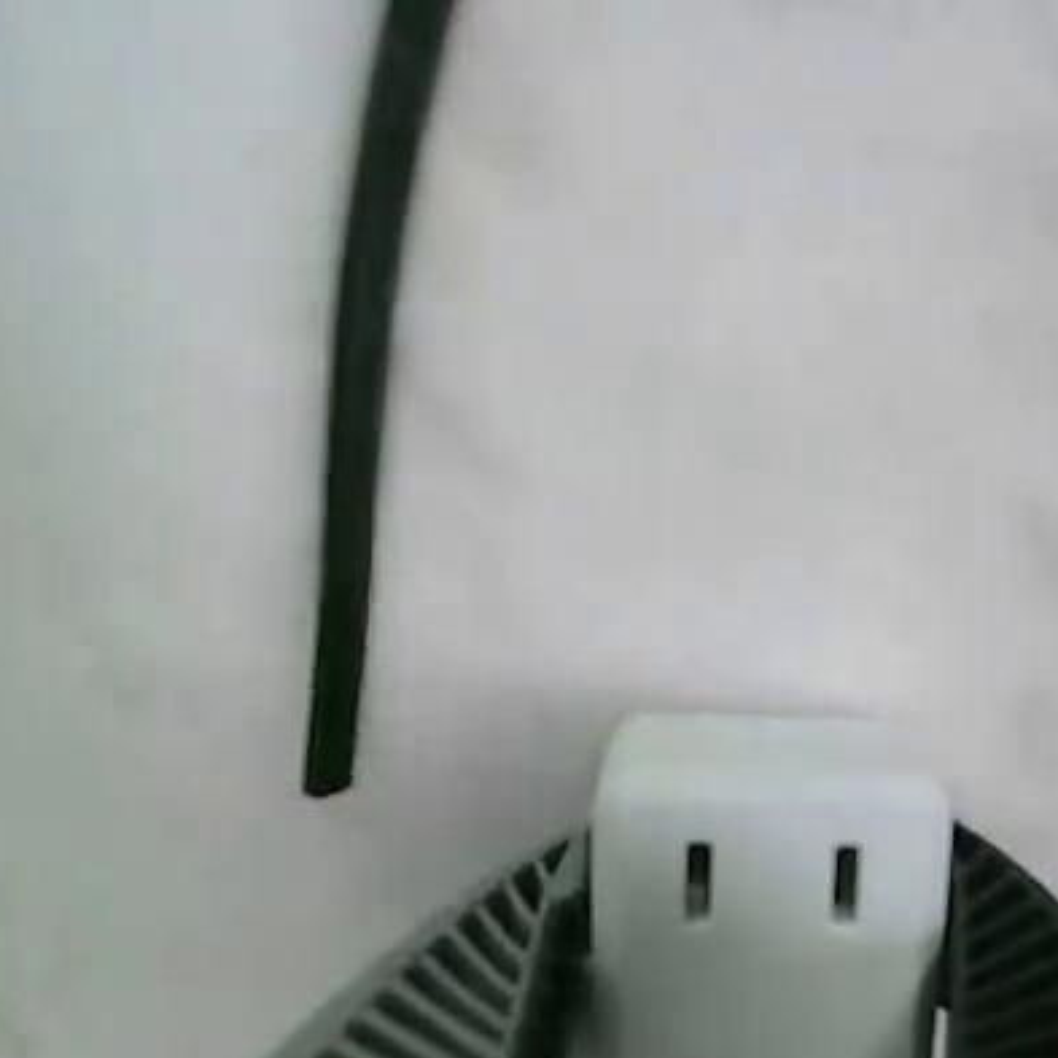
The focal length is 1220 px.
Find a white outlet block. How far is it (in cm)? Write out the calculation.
Pixel: (765, 849)
Opposite edges: (598, 998), (930, 998)
Apparent size = 930 - 598 = 332 px
Actual size ≈ 2.9 cm
Distance from the camera = focal length * actual size / apparent size = 1220 * 2.9 / 332 = 10.7 cm
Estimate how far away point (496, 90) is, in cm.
8.6
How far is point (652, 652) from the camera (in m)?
0.108
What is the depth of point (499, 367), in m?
0.095
